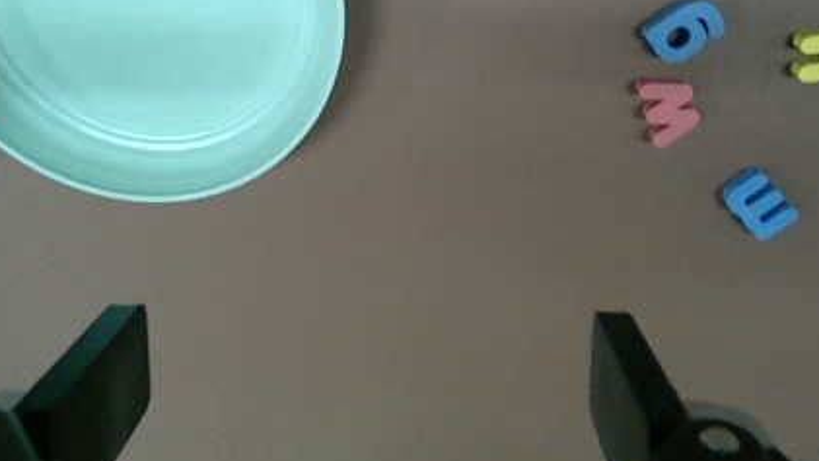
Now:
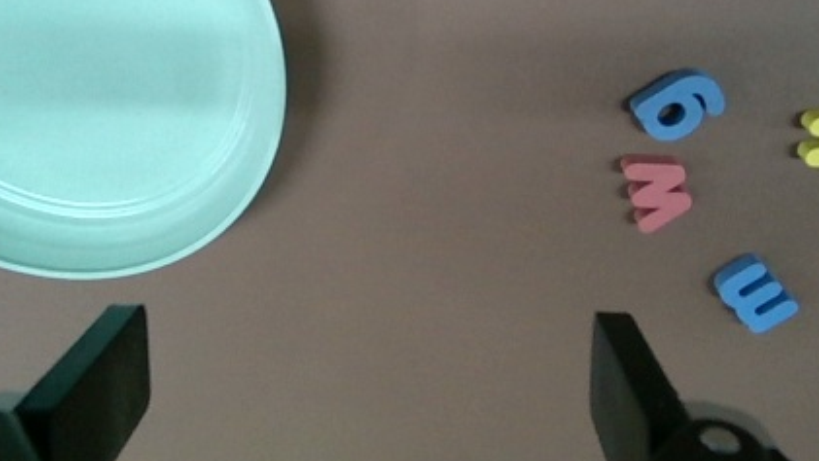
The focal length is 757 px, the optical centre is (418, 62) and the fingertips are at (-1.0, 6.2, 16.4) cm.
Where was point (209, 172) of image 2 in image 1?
[272, 104]
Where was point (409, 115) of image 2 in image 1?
[450, 49]
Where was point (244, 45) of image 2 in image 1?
out of view
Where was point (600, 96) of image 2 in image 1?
[615, 27]
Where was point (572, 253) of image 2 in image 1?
[595, 172]
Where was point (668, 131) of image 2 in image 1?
[675, 53]
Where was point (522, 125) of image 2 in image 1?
[548, 55]
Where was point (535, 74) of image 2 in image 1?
[559, 9]
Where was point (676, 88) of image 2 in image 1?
[681, 13]
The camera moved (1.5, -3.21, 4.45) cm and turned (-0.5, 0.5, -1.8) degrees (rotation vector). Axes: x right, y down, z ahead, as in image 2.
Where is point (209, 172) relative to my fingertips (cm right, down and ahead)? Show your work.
Same point in image 1: (272, 104)
Lens distortion: small
Without the rotation = (272, 104) rotated by (0.5, -0.5, 1.8) degrees = (264, 93)
Disparity in y = 93 − 172 = -79 px
Pixels from centre = 93 − 62 = 31 px
Depth = (focal length × move down − pixels from centre × move ahead) ÷ disparity = (757 × (-3.21) − 31 × 4.45) ÷ (-79) = (-2429.97 − 137.95) ÷ (-79) = -2567.92 ÷ (-79) = 32.5 cm
Right of the camera = (x − centre x) × depth ÷ focal length = (209 − 418) × 32.5 ÷ 757 = -9.0 cm
Down from the camera = (y − centre y) × depth ÷ focal length = (172 − 62) × 32.5 ÷ 757 = 4.7 cm
Offset = (right, down, depth) − fingertips = (-9.0, 4.7, 32.5) − (-1.0, 6.2, 16.4) = (-8.0, -1.5, 16.1) cm
If I closed now, would that point be between the fingertips? no
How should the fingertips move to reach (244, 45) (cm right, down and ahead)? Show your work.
Same point in image 1: out of view, so can't triangulate
Depth ≈ 29.5 cm
Right of the camera = (x − centre x) × depth ÷ focal length = (244 − 418) × 29.5 ÷ 757 = -6.8 cm
Down from the camera = (y − centre y) × depth ÷ focal length = (45 − 62) × 29.5 ÷ 757 = -0.7 cm
Offset = (right, down, depth) − fingertips = (-6.8, -0.7, 29.5) − (-1.0, 6.2, 16.4) = (-5.8, -6.9, 13.1) cm
If I closed now, would that point be between the fingertips? no
